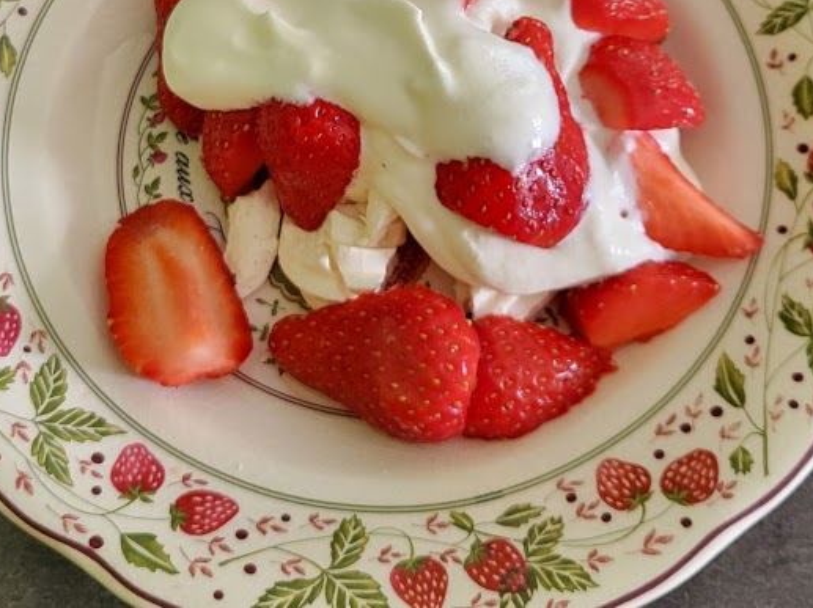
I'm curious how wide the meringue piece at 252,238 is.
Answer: 11 millimetres
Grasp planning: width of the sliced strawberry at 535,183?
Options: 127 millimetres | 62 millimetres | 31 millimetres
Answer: 31 millimetres
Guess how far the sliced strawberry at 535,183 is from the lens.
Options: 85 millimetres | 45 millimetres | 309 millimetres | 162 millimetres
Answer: 309 millimetres
